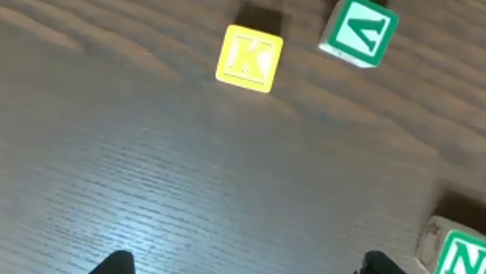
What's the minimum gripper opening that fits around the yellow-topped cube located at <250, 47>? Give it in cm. 3.0
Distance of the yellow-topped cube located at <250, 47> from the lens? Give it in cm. 26.8
